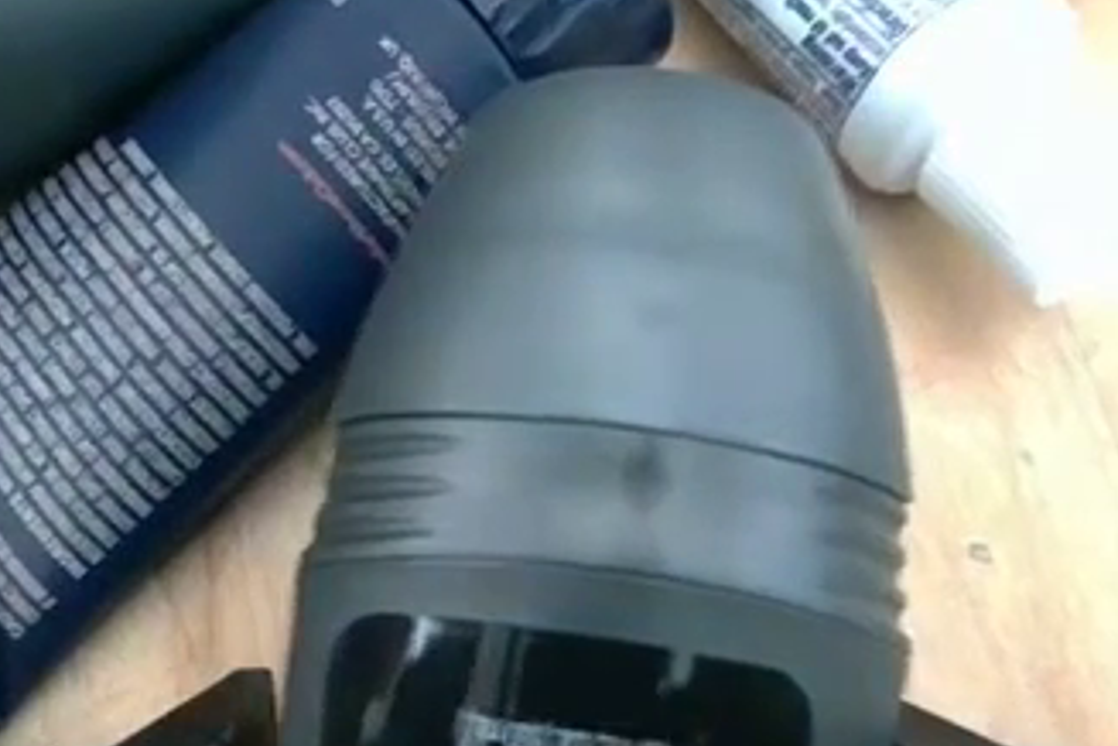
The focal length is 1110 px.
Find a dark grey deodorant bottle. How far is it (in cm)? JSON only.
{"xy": [600, 655], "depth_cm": 7.2}
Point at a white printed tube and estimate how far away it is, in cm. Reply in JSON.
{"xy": [904, 25], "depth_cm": 10.6}
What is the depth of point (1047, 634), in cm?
10.8
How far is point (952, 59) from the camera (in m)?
0.105
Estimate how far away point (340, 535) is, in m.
0.082
